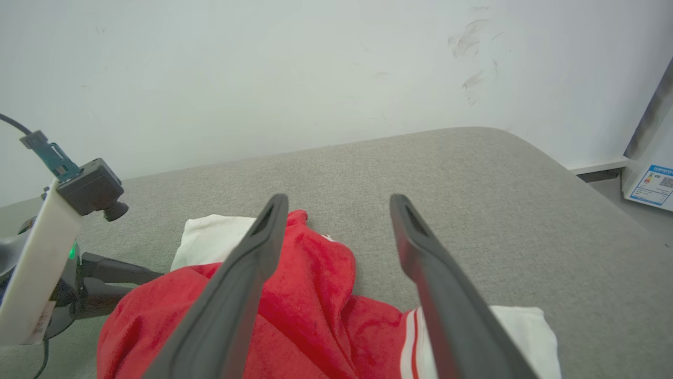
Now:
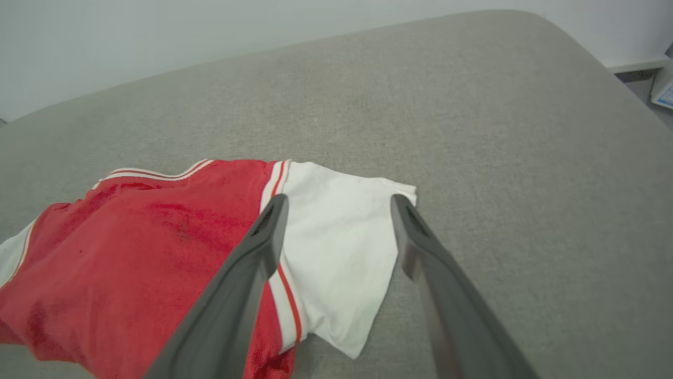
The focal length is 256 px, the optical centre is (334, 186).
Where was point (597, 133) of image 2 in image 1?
[583, 243]
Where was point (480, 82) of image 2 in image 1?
[463, 193]
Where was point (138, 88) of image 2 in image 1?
[135, 186]
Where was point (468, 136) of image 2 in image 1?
[460, 247]
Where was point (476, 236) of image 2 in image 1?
hidden
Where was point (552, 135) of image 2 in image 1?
[541, 245]
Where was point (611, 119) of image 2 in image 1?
[593, 228]
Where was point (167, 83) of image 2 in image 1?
[165, 183]
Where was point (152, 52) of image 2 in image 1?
[157, 152]
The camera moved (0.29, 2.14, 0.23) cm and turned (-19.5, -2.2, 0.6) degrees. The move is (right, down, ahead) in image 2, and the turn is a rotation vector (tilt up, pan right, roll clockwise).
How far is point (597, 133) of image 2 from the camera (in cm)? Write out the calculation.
In image 1: (583, 243)
Lens distortion: too large to triangulate
Estimated depth: about 22.4 cm
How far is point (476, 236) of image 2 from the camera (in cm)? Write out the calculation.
In image 1: hidden, so can't triangulate
Estimated depth: about 19.4 cm
